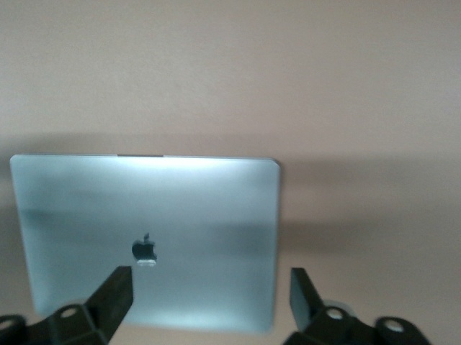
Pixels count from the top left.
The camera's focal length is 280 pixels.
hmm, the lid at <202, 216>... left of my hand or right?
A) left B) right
A

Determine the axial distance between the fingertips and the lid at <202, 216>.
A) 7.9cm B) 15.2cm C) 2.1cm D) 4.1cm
B

